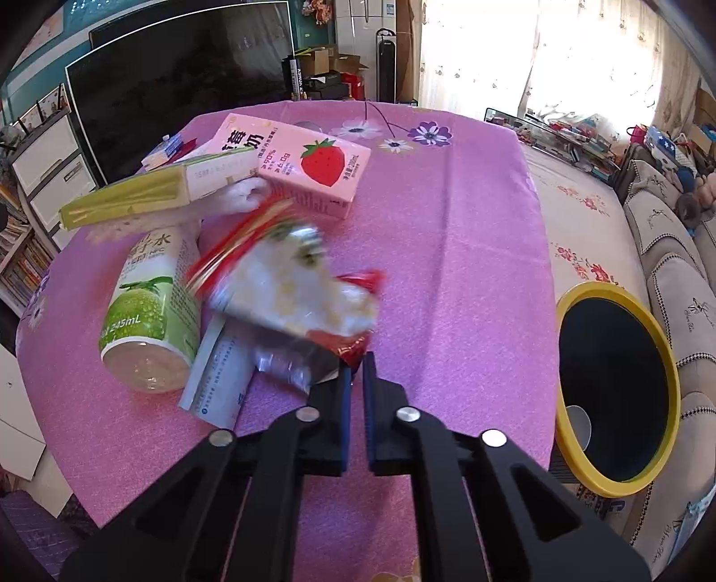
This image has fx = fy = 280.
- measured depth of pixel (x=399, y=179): 246 millimetres
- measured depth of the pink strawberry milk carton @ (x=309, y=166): 173 millimetres
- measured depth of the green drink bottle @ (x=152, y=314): 101 millimetres
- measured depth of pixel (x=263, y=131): 171 millimetres
